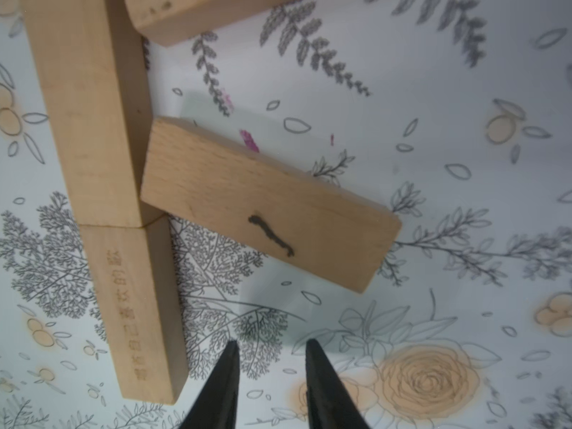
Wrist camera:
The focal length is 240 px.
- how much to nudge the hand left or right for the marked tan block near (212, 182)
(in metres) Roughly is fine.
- Just about 0.02m to the left.
